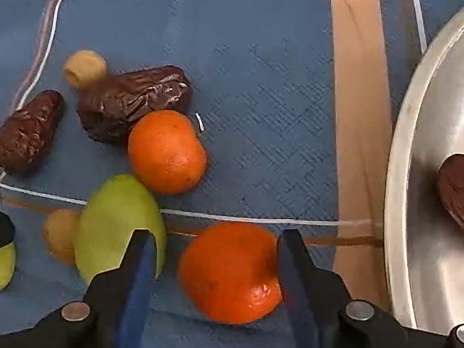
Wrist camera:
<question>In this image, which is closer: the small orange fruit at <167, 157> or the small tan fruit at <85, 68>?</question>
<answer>The nearer one is the small orange fruit.</answer>
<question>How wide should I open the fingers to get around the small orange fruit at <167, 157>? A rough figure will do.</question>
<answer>Maybe 3 cm.</answer>
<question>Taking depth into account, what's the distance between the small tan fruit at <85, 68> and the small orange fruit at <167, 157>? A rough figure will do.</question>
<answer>Roughly 9 cm in a straight line.</answer>
